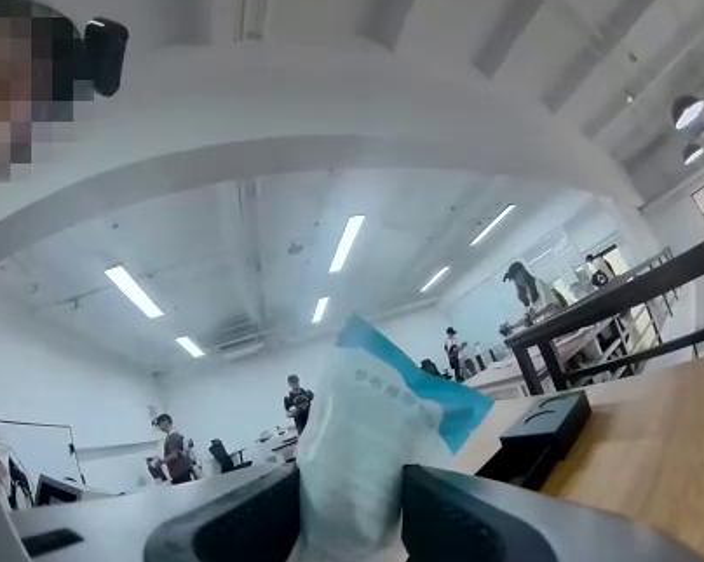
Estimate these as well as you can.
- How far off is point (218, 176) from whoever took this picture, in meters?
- Roughly 1.178 m.
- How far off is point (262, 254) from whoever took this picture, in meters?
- Roughly 4.165 m.
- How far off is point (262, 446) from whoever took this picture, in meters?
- Roughly 4.668 m.
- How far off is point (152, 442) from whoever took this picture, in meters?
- Roughly 3.885 m.
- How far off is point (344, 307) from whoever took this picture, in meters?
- Roughly 6.856 m.
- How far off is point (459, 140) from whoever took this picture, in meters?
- Roughly 1.646 m.
